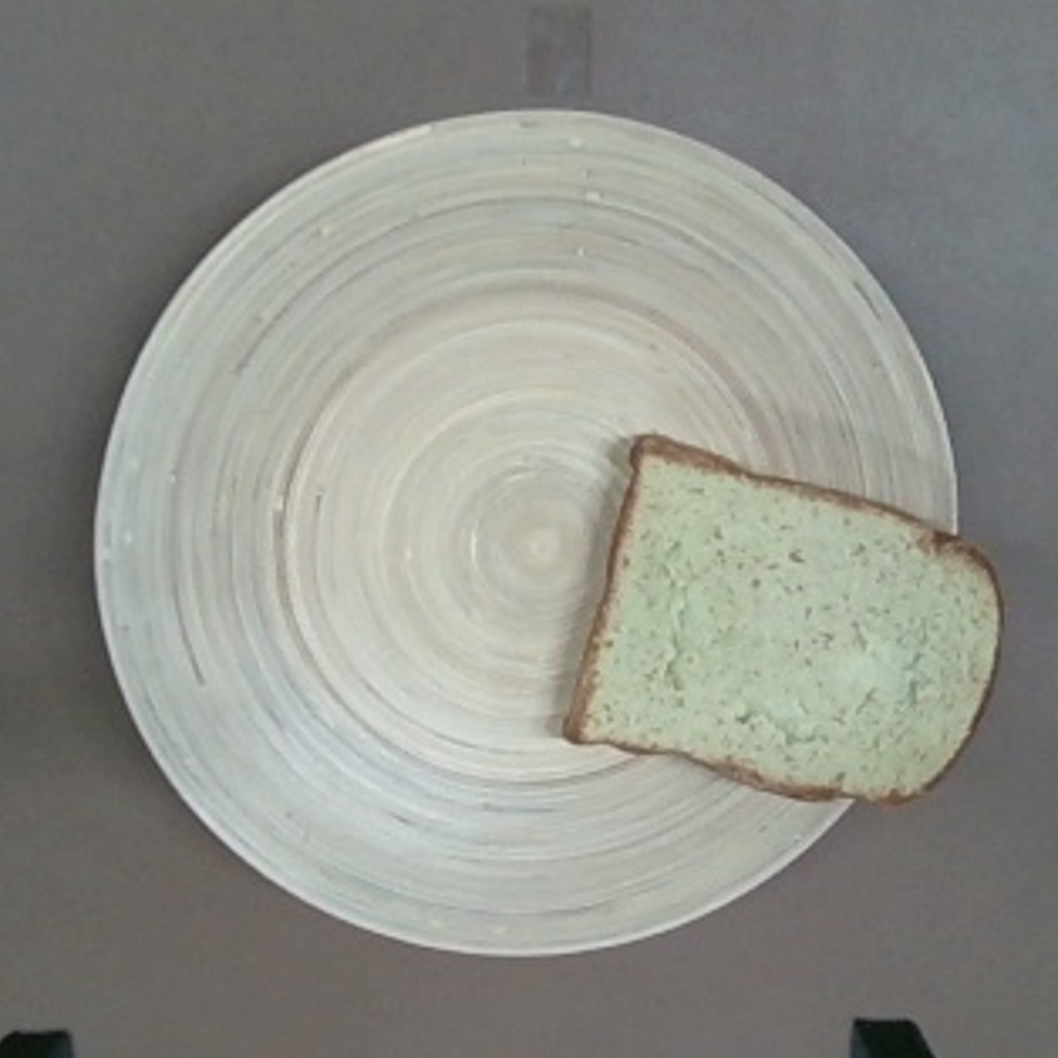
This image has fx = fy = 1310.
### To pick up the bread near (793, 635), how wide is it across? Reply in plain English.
Width-wise, the bread near (793, 635) comes in at 0.140 meters.

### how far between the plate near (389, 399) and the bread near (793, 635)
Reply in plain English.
The distance from the plate near (389, 399) to the bread near (793, 635) is 0.167 meters.

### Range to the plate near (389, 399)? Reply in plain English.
Relative to the camera, the plate near (389, 399) sits at a depth of 0.465 meters.

